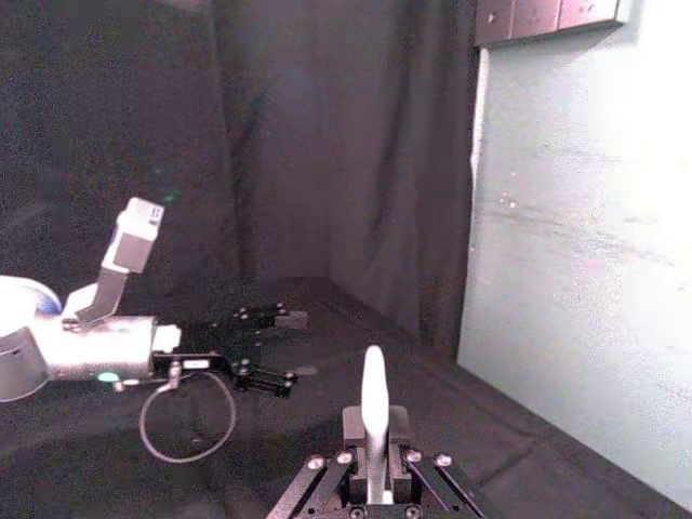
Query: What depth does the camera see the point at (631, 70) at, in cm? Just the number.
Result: 62.9
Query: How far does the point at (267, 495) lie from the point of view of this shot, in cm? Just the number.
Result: 38.5
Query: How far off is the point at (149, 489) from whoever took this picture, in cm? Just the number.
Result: 38.8
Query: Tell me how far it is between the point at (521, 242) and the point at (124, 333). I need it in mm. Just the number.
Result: 717
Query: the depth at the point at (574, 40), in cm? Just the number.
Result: 69.0
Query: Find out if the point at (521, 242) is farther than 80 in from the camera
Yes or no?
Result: No.
